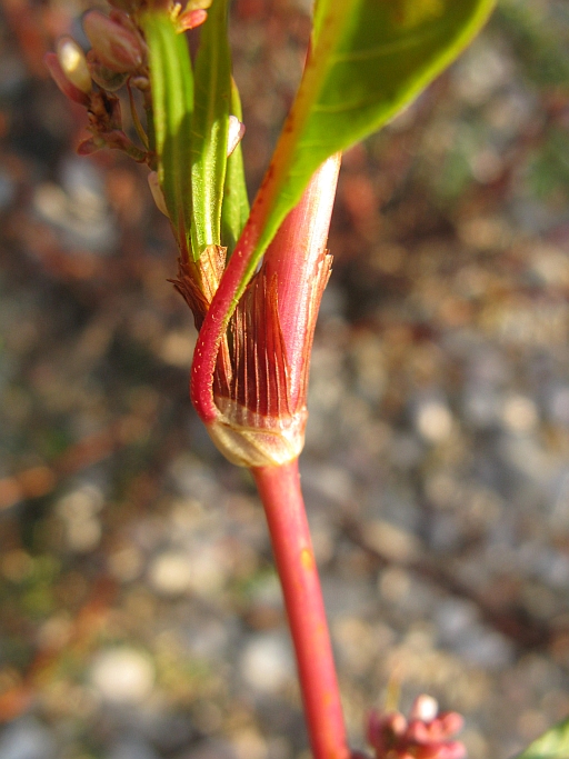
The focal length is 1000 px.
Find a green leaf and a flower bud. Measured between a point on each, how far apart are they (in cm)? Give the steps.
Green leaf: at (171, 117), depth ≈ 5.1 cm
Flower bud: at (113, 42), depth ≈ 5.1 cm
Gap in the image plane ≈ 0.5 cm
Depth gap = 5.1 - 5.1 = 0.0 cm
Total distance = √(gap in the image plane² + depth gap²) = √(0.5² + 0.0²) = 0.5 cm
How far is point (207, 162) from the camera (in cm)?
5.3
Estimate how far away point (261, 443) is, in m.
0.061
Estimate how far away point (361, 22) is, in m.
0.044
